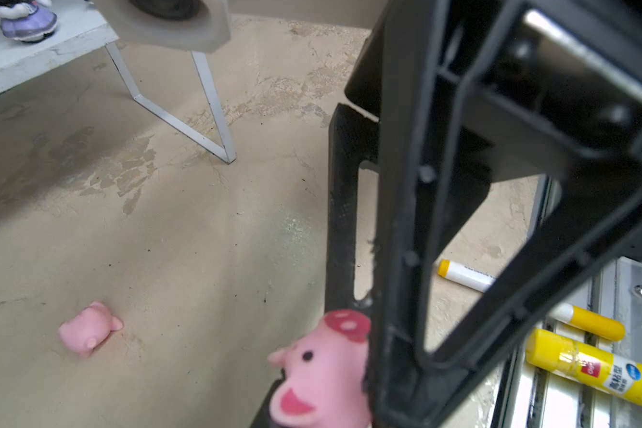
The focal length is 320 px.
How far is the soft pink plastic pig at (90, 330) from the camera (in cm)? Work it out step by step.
True size ~ 2.5 cm
Endpoints: (77, 314), (100, 342)
Size in the image = sqrt((100 - 77)**2 + (342 - 314)**2) = 36 px
Depth = focal length * true size / size in the image = 320 * 2.5 / 36 = 22.2 cm
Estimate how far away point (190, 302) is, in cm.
27.8
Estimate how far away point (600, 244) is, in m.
0.063
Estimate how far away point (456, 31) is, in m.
0.053
